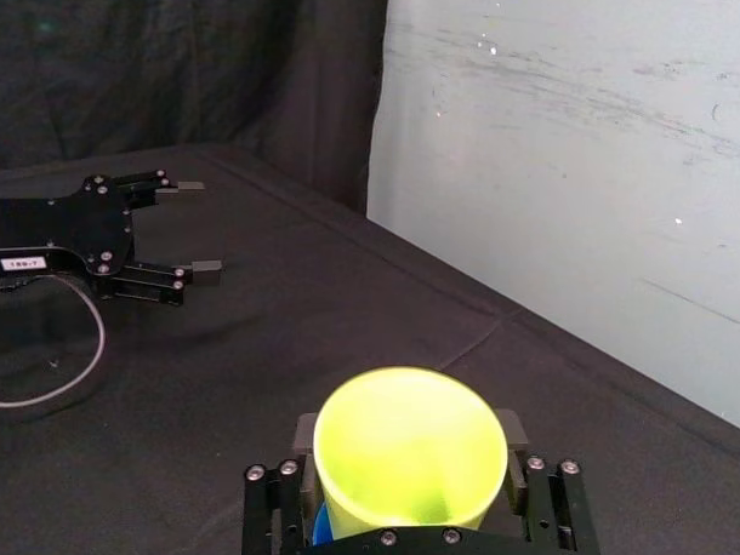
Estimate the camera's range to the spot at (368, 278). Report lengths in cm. Around 48.2 cm.
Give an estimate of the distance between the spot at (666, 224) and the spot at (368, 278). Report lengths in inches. Close to 15.1 in.
